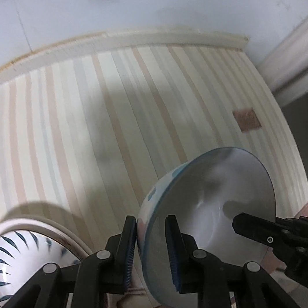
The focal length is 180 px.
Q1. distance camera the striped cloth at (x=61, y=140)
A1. approx. 0.239 m

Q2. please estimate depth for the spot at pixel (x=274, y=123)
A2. approx. 0.359 m

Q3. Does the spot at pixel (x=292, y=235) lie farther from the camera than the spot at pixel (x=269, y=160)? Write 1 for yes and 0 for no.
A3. 0

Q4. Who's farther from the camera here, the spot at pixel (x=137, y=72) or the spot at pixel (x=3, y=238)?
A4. the spot at pixel (x=137, y=72)

